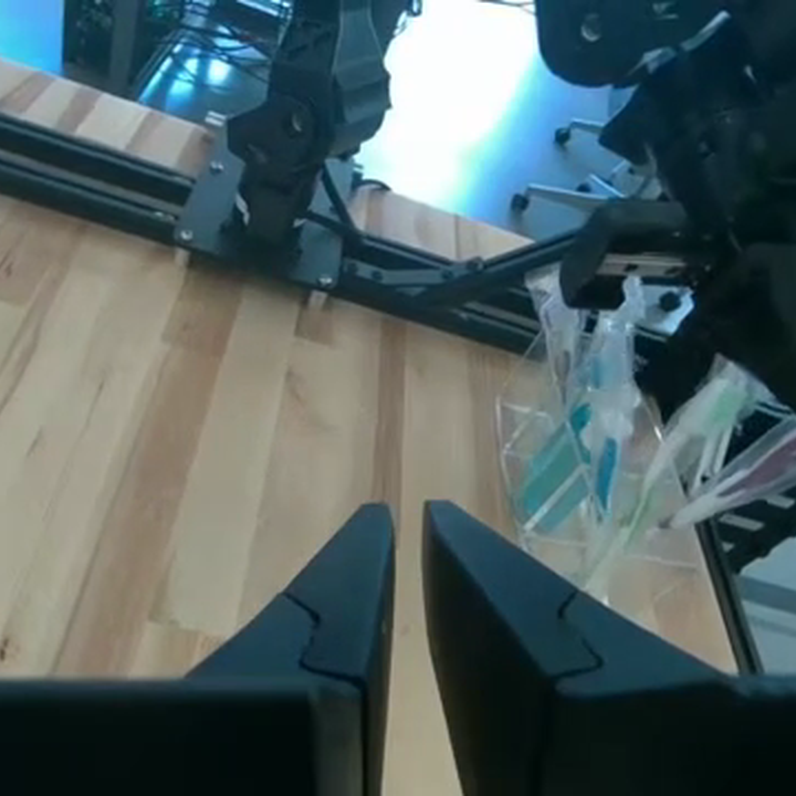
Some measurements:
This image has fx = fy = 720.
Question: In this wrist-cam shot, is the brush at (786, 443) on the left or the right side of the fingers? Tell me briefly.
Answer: Easy: right.

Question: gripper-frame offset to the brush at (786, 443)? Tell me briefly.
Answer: It's 18.4 cm right, 6.8 cm down and 19.5 cm forward.

